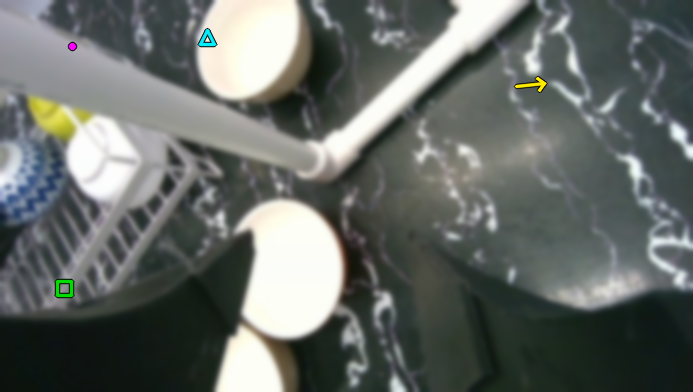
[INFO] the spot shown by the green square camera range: 33.9 centimeters.
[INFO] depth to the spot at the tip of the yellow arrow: 28.1 centimeters.
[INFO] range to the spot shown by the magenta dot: 13.0 centimeters.
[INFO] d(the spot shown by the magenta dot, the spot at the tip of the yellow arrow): 30.3 centimeters.
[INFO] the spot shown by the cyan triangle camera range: 34.8 centimeters.
